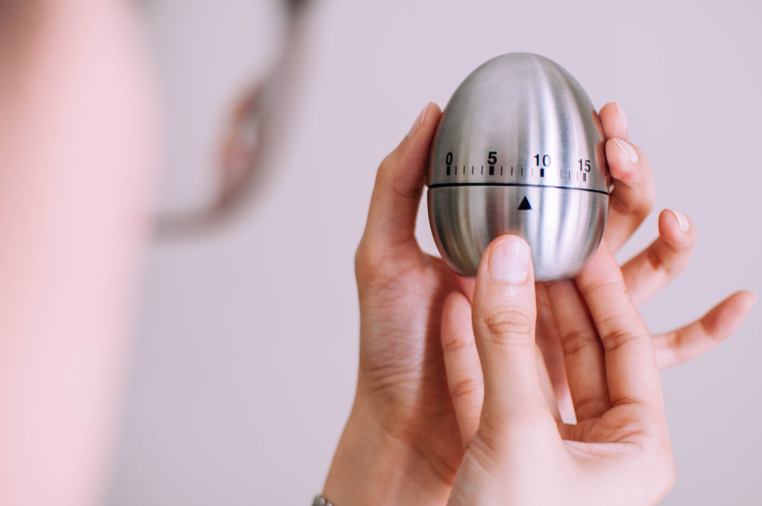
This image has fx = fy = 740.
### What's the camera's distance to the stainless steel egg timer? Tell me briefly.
The estimated depth of the stainless steel egg timer from the camera is 23.6 centimetres.

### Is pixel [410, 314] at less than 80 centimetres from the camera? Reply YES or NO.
YES

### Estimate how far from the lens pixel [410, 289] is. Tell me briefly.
Pixel [410, 289] sits 31.8 centimetres from the camera.

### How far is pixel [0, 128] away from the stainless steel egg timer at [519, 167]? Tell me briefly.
The distance separating pixel [0, 128] and the stainless steel egg timer at [519, 167] is roughly 16.9 centimetres.

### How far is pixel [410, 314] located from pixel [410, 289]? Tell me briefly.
From pixel [410, 314] to pixel [410, 289] it is 1.1 centimetres.

